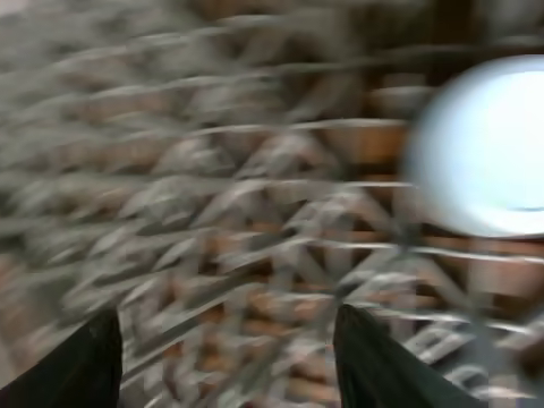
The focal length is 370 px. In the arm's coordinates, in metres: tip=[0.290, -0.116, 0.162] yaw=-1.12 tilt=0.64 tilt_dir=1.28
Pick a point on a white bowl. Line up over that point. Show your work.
White bowl: pixel (502, 153)
Spot straight below the gripper: (350, 255)
Error right in the picture ≈ 0.067 m
Error up in the picture ≈ 0.052 m
Picture right, in the arm's axes = (cos(yaw), sin(yaw)) = (cos(-1.12), sin(-1.12)) = (0.436, -0.900)
Picture up, in the arm's axes = (-sin(yaw), cos(yaw)) = (0.900, 0.436)
Move = error right × picture right + error up × picture up = 0.067 × (0.436, -0.900) + 0.052 × (0.900, 0.436) = (0.076, -0.038) m
Goal = tip + move = (0.290, -0.116) + (0.076, -0.038) = (0.366, -0.154) m
Length of the move = √(0.076² + (-0.038)²) = 0.085 m
Lined up already (within 0.02 m)? 0.085 ≥ 0.02, so no
